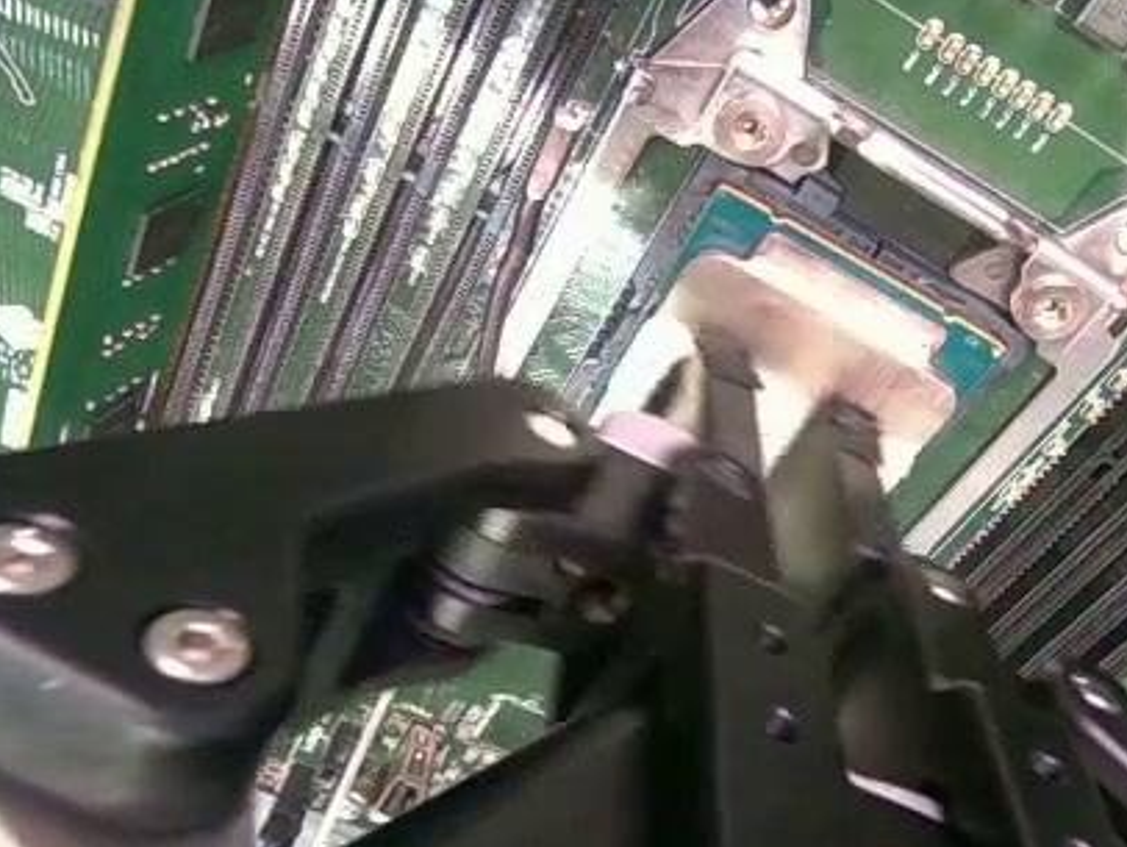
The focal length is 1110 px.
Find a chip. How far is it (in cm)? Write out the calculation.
Position in the image: (173, 223)
Opposite edges: (146, 272), (184, 195)
Size in pixels = sqrt((184 - 146)^2 + (272 - 195)^2) = 86 px
Real size: about 1.1 cm
Depth = focal length * real size / size in pixels = 1110 * 1.1 / 86 = 14.2 cm
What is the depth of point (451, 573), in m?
0.101
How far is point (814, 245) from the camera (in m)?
0.142
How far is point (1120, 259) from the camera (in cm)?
14.3
